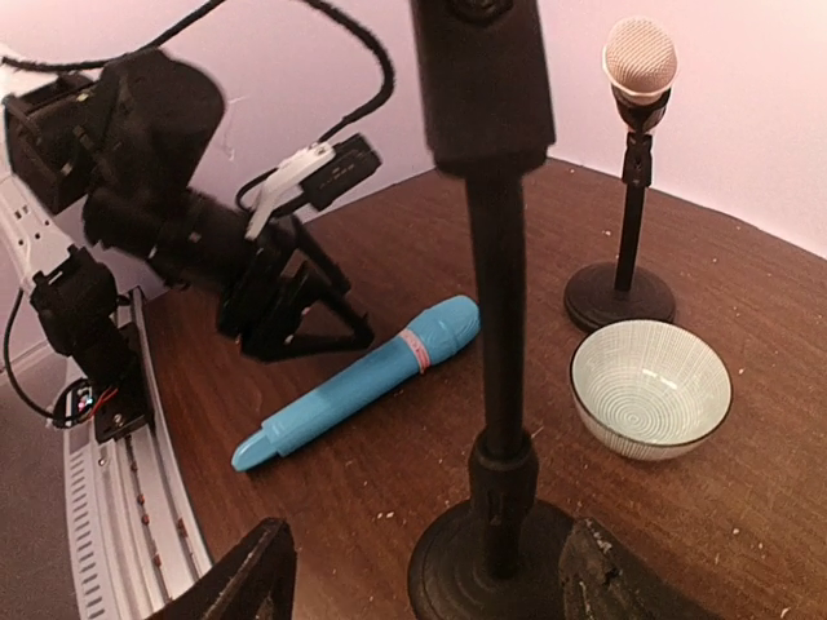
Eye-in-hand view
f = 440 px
In the frame, are the jaws right or left of the patterned bowl at [650, 384]?
=> left
In the picture, would the patterned bowl at [650, 384] be moved right or left to get to the blue microphone?
=> left
